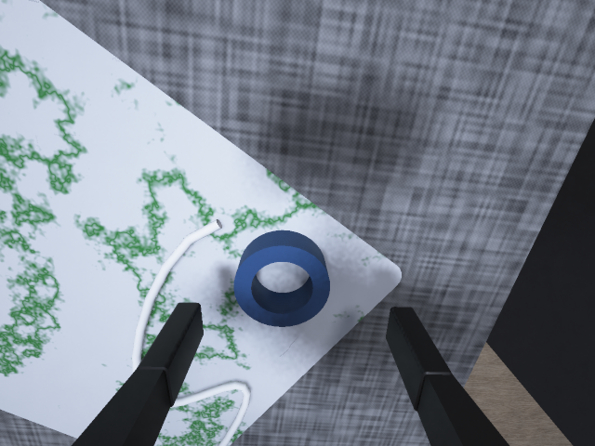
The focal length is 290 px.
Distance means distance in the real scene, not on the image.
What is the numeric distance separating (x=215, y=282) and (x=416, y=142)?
0.436ft

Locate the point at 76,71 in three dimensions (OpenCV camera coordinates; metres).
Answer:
(-0.096, -0.066, 0.127)

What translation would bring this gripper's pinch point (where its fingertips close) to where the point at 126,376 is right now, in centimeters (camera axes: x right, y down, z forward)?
(-11.4, 6.1, 7.1)

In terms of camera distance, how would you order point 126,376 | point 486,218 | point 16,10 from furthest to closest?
point 126,376 → point 486,218 → point 16,10

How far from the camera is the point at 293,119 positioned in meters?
0.137

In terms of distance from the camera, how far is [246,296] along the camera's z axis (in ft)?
0.495

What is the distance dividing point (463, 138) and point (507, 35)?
4.5cm

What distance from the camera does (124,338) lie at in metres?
0.183

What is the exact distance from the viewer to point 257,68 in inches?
5.06

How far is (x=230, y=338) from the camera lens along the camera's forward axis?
0.608ft

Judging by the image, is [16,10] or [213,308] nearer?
[16,10]

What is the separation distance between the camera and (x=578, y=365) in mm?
421

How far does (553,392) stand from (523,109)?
53.5 centimetres

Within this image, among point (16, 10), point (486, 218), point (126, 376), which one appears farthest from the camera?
point (126, 376)

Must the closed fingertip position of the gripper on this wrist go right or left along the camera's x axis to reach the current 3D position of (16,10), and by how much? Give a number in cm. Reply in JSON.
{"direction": "left", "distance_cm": 11.4}

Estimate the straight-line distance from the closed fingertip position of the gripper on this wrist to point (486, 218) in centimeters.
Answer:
11.9

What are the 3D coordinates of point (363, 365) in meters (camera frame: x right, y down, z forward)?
(0.045, 0.098, 0.198)

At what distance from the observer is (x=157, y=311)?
17.6 cm

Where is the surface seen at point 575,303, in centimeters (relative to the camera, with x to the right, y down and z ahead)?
(41.8, 12.1, 43.6)

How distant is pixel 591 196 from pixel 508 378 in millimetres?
1022

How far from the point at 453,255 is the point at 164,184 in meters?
0.163

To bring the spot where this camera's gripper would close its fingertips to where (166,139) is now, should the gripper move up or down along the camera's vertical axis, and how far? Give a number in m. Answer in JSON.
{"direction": "up", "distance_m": 0.082}

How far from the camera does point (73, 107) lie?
0.132 metres

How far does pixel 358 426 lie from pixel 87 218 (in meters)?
0.234

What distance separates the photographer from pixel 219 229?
0.153 meters
